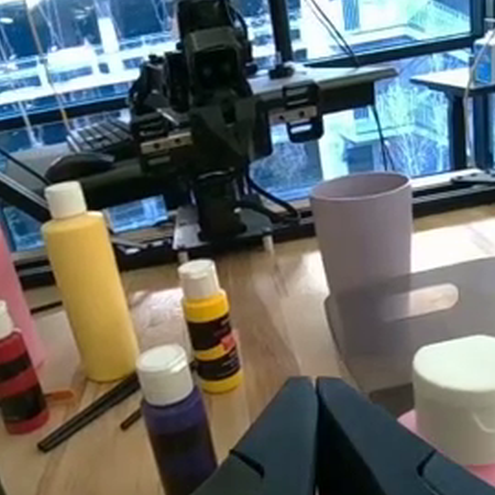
<question>If the photo were flipped vertically, which side would the tall yellow-orange bottle at x=76, y=233 be on, right or left?</question>
<answer>left</answer>
<question>If the camera pans steadily, which direction, right or left, keeps the tall yellow-orange bottle at x=76, y=233 in view the longest?</question>
<answer>left</answer>
